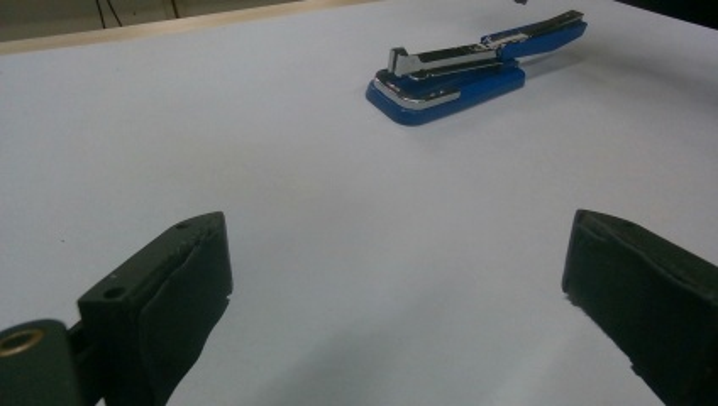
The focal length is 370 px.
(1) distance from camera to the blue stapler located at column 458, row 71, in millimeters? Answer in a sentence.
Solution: In camera coordinates, the blue stapler located at column 458, row 71 has a depth of 270 millimeters.
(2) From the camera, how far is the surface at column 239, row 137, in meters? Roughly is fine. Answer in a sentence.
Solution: The distance from the camera to the surface at column 239, row 137 is 0.23 meters.
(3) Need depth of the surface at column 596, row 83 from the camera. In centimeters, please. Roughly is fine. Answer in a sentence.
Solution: From the lens, the surface at column 596, row 83 is about 32 centimeters away.
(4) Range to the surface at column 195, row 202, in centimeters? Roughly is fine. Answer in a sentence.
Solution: The range from the camera to the surface at column 195, row 202 is 19 centimeters.
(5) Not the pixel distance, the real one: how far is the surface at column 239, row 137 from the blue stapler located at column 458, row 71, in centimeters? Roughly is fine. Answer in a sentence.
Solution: A straight line from the surface at column 239, row 137 to the blue stapler located at column 458, row 71 would be 16 centimeters long.
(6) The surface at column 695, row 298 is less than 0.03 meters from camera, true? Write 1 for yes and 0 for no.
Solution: 0
